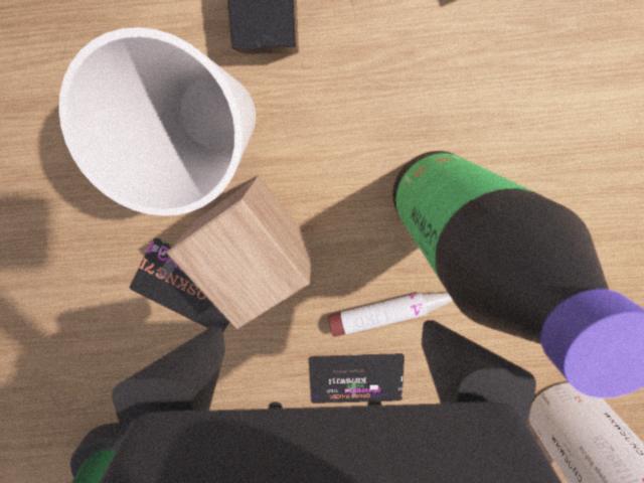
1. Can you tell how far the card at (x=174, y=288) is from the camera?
It's 0.317 meters away.
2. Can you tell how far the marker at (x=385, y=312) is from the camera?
It's 0.308 meters away.
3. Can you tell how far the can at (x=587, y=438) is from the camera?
It's 0.303 meters away.
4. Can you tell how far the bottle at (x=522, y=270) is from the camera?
It's 0.136 meters away.
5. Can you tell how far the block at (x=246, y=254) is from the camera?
It's 0.231 meters away.
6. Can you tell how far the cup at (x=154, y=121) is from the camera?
It's 0.231 meters away.
